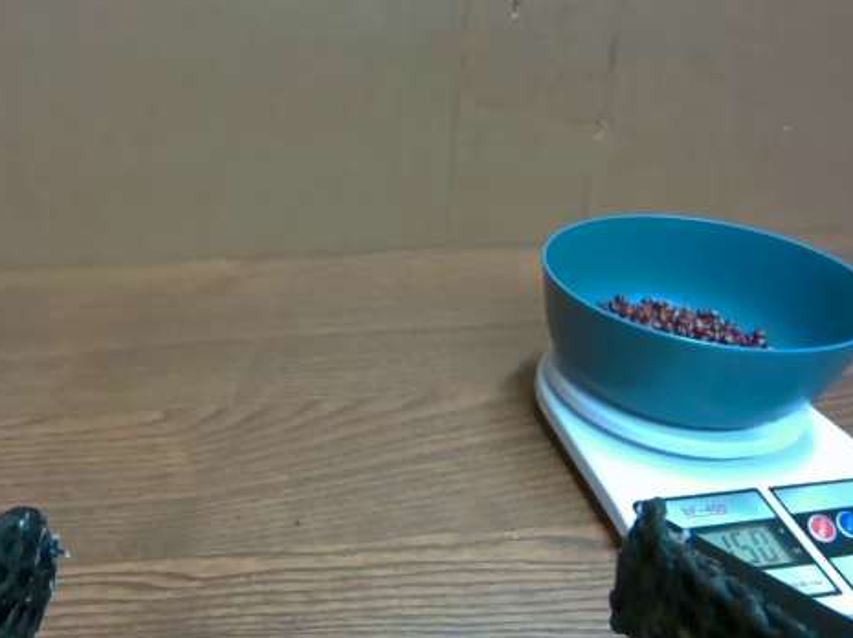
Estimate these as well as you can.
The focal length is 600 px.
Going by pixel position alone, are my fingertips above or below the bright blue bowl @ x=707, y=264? below
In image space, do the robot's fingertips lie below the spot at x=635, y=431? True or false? true
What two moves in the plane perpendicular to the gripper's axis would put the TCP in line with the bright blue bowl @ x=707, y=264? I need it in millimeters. right by 239 millimeters; down by 60 millimeters
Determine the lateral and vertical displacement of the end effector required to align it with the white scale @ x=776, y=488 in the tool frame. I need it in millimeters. right by 213 millimeters; down by 126 millimeters
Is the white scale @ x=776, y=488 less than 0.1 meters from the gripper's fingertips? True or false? false
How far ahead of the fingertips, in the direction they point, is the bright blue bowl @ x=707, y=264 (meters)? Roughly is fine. 0.30 meters
